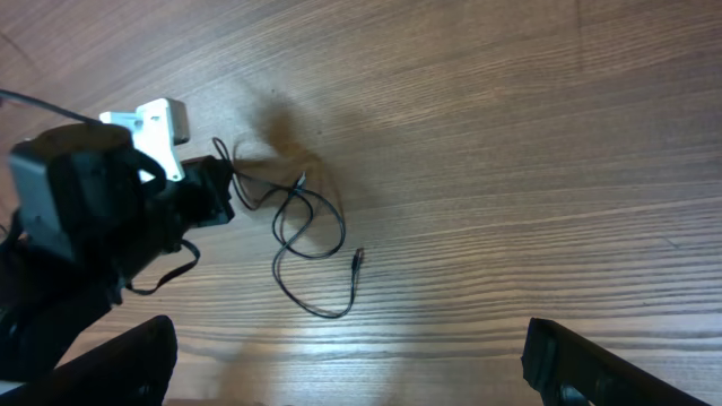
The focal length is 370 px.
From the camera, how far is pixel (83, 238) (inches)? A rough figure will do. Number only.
10
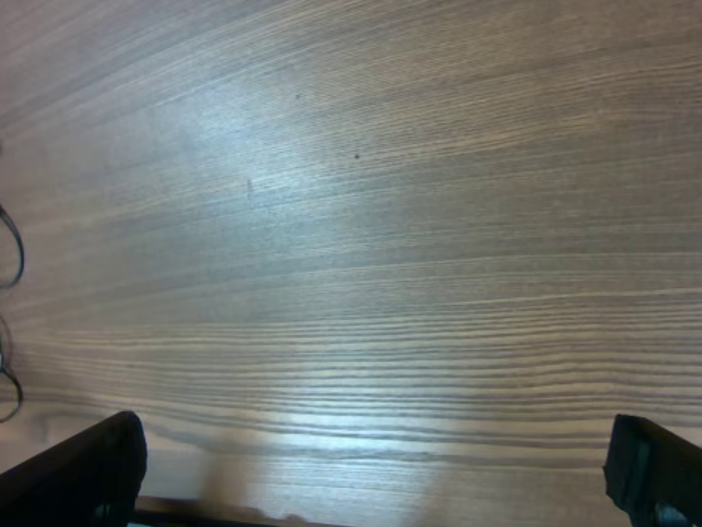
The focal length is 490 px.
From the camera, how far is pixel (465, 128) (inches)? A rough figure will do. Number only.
15
